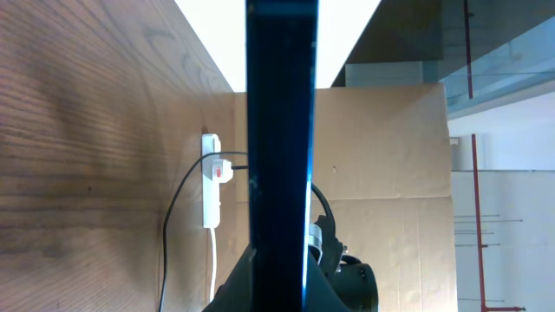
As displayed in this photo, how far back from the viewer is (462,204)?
2.926 m

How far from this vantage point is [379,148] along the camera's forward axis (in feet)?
3.272

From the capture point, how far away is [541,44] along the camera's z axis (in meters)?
2.484

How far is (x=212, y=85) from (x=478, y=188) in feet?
10.423

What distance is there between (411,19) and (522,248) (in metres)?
2.621

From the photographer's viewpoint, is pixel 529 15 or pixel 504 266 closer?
pixel 529 15

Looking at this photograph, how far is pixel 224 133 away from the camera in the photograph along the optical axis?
2.826ft

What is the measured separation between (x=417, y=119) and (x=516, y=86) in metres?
0.862

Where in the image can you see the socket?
(211, 187)

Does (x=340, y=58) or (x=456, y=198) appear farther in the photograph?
(x=456, y=198)

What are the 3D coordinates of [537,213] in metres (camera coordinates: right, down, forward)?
(2.631, 0.590, 2.846)

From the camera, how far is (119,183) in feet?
0.993

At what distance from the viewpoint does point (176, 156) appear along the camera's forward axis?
0.469 m

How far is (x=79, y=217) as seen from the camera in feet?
0.792

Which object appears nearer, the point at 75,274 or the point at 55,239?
the point at 55,239

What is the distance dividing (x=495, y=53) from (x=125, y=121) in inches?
139.95

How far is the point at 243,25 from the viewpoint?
56.5 centimetres

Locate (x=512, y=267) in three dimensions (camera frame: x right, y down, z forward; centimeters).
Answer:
(239.6, 114.9, 287.0)

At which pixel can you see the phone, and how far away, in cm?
(282,156), 5.3 cm
